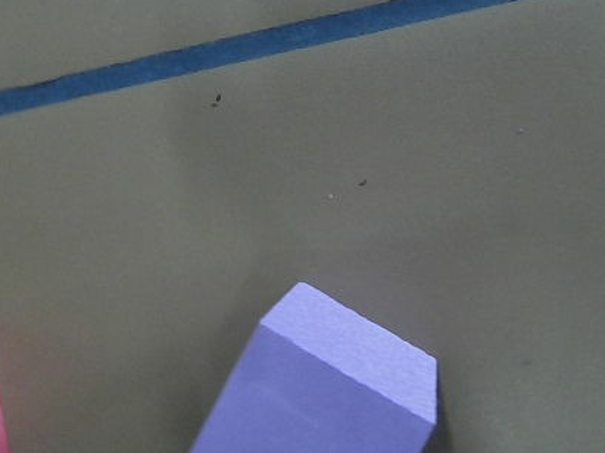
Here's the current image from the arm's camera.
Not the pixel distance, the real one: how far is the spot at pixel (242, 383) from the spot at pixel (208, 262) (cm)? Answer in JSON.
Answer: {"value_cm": 7.3}
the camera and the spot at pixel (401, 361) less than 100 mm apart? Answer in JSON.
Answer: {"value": false}
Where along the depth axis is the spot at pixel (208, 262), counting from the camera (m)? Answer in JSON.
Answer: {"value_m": 0.274}
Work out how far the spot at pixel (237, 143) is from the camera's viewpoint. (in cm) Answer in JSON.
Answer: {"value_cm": 26.6}
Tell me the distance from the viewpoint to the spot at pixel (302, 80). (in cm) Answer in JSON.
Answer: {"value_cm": 25.8}
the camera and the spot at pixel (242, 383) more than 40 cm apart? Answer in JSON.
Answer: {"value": false}
